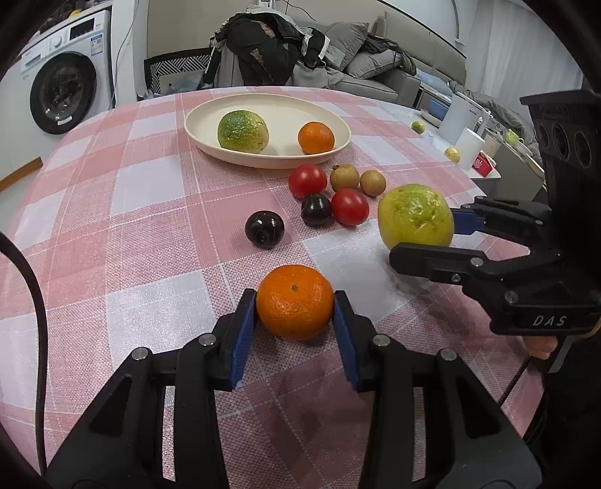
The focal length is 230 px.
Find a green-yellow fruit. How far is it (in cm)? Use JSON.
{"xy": [414, 213], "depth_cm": 11.3}
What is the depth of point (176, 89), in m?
1.270
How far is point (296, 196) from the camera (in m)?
0.184
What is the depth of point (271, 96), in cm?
30.0
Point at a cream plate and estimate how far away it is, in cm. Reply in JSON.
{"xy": [284, 114], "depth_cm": 29.9}
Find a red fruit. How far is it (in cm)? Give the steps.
Pixel: (307, 179)
Edges: (288, 186), (325, 174)
Apparent span = sqrt((325 - 288)**2 + (186 - 174)**2) = 39 px
True span ~ 3.1 cm
Depth = focal length * true span / apparent span = 230 * 3.1 / 39 = 18.3 cm
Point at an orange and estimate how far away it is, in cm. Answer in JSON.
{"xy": [295, 298], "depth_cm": 10.4}
